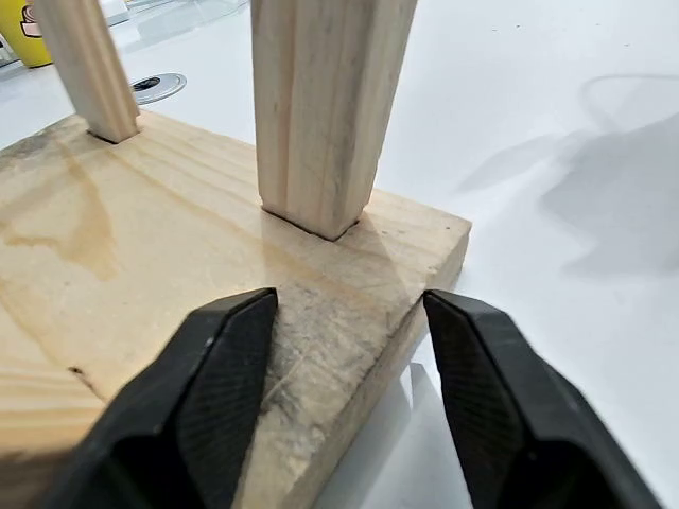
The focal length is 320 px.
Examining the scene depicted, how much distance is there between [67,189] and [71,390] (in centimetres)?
11.5

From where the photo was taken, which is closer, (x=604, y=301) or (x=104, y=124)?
(x=604, y=301)

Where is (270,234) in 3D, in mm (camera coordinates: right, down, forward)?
(-29, -16, 121)

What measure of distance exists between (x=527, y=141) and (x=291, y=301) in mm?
161

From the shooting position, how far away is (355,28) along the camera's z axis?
7.7 cm

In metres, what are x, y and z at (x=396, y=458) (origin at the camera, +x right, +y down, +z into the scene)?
(0.014, 0.052, 0.093)

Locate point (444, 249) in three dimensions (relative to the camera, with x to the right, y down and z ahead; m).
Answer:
(0.034, -0.010, 0.110)

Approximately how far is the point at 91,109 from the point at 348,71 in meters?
0.165

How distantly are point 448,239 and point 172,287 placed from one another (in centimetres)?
9.7

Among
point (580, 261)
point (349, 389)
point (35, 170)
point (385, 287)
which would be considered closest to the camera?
point (349, 389)

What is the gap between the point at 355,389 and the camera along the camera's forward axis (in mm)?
80

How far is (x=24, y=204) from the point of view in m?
0.146

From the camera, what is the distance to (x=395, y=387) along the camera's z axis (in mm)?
106

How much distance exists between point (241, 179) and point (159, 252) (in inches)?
1.92

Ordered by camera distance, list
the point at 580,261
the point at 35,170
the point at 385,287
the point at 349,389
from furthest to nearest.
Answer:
1. the point at 35,170
2. the point at 580,261
3. the point at 385,287
4. the point at 349,389

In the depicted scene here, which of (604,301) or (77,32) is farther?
(77,32)

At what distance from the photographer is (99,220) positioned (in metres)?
0.134

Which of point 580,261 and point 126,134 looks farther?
point 126,134

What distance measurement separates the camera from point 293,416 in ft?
0.257

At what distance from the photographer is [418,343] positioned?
4.36 inches

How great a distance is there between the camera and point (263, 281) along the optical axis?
10.8 centimetres

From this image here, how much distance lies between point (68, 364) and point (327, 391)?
77 mm

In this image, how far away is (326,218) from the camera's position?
0.112 m
